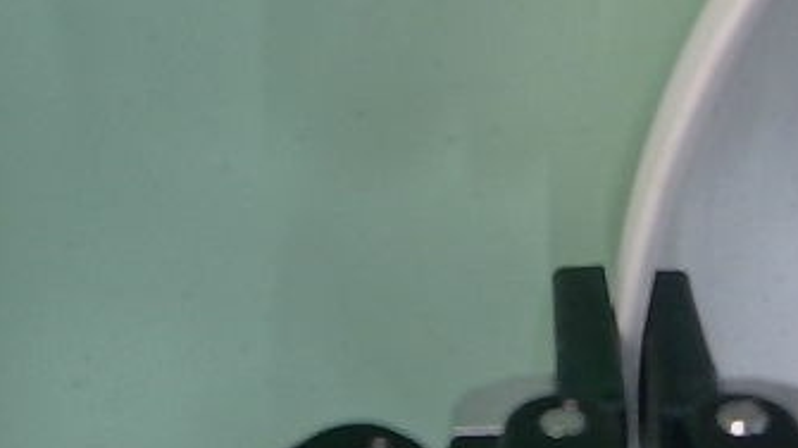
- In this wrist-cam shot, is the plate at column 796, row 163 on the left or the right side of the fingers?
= right
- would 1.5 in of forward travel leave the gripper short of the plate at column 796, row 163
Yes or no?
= no
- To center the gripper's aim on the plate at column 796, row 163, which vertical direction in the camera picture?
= up
